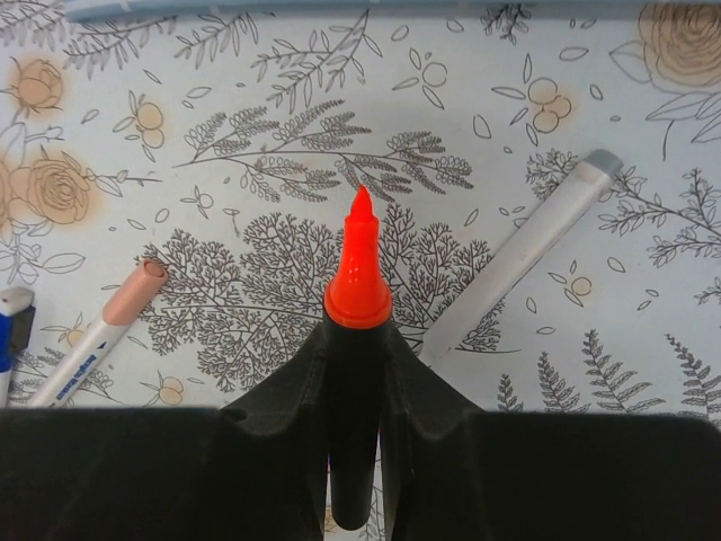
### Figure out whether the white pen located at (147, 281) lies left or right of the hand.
left

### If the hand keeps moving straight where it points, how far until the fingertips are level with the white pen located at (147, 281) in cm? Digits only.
2.8

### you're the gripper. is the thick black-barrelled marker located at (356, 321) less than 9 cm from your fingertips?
Yes.

